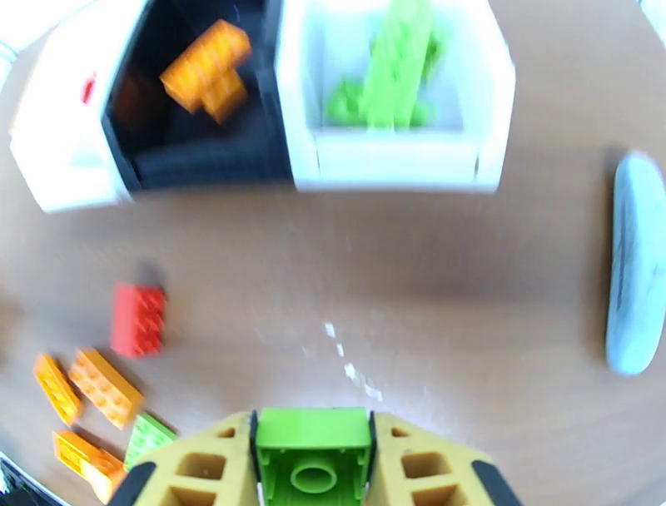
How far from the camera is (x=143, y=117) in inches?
8.20

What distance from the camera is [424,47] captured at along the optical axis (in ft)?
0.586

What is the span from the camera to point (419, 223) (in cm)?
21.2

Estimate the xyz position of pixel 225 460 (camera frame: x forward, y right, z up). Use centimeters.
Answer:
(6.6, -2.1, -4.5)

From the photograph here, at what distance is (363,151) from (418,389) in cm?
14.5

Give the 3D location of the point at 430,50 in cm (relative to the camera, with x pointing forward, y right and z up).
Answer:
(19.5, 7.4, 14.0)

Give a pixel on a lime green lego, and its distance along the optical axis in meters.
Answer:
[312, 467], 0.079 meters

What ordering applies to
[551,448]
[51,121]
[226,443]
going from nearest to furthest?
[226,443] < [551,448] < [51,121]

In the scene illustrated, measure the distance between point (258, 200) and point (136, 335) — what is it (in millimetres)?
124

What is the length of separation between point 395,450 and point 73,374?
0.274 m

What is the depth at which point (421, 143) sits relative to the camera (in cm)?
17.2

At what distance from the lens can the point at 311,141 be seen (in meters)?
0.177

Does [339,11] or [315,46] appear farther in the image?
[339,11]

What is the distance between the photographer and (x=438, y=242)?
0.686ft

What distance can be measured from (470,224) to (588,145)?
0.132m

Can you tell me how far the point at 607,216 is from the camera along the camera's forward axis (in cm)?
18.8

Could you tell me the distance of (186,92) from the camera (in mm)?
206

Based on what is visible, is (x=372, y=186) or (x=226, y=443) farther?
(x=372, y=186)
